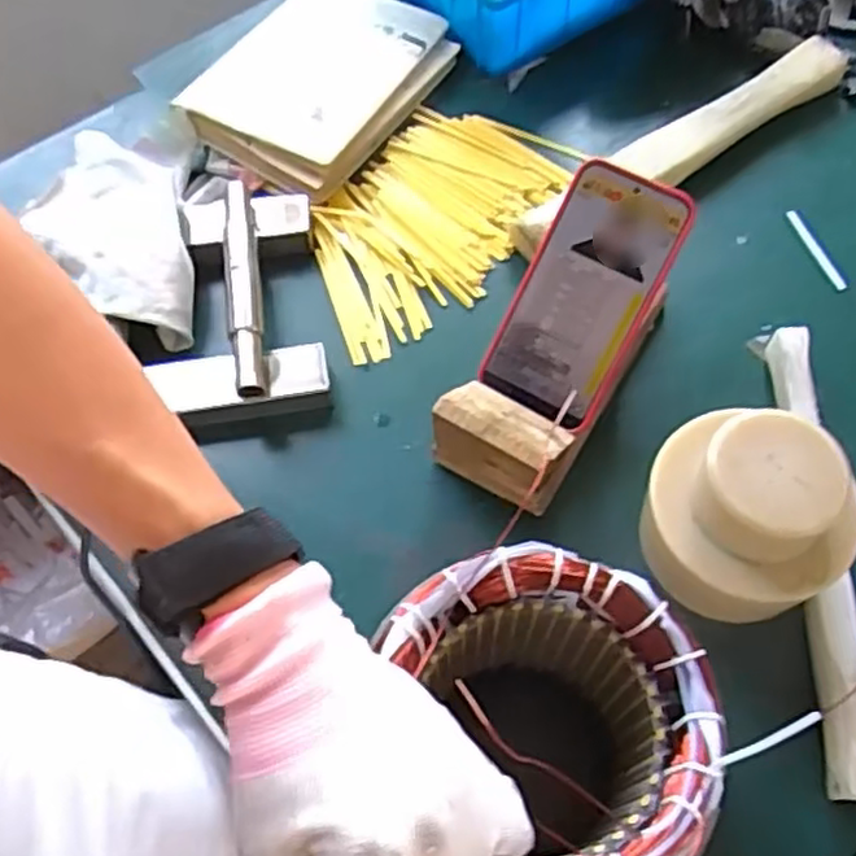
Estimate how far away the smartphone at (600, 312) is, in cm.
54.5
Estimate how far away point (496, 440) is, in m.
0.510
